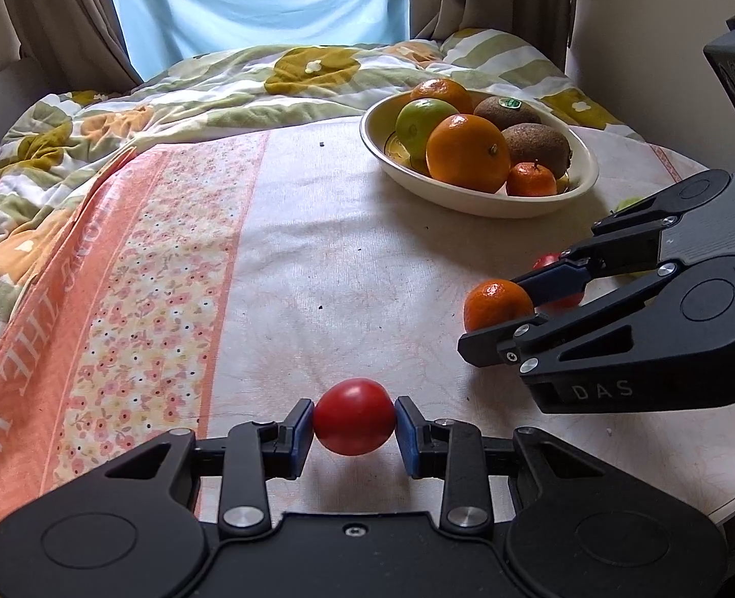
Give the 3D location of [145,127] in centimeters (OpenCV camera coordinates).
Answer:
(-57.7, -46.5, 80.5)

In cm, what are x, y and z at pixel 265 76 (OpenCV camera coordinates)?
(-27.3, -61.5, 88.9)

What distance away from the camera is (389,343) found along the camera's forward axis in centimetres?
20.2

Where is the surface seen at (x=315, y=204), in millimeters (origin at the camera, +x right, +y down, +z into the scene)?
(-39, -71, 277)

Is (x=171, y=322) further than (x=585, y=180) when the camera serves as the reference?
No

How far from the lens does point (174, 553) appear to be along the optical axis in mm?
45

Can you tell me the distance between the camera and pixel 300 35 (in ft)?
4.017

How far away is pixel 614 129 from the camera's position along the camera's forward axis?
2.163 feet

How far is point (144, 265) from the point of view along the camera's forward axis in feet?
0.815

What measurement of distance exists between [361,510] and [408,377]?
0.231ft

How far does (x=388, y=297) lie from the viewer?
0.221 m

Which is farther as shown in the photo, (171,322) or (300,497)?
(171,322)

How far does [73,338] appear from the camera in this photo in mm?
209

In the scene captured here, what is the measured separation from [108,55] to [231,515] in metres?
1.684

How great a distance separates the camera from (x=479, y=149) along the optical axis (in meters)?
0.227

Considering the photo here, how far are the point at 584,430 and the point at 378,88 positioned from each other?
0.822 meters

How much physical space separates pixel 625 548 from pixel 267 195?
0.994ft

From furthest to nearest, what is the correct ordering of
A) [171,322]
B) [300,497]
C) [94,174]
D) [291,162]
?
[94,174] → [291,162] → [171,322] → [300,497]

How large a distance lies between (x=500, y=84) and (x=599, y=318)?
2.892ft

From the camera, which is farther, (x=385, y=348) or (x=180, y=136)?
(x=180, y=136)

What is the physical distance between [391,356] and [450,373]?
0.032 meters

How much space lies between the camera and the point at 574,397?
9.8 centimetres

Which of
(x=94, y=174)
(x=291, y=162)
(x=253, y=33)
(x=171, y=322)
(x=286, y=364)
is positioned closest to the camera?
(x=286, y=364)
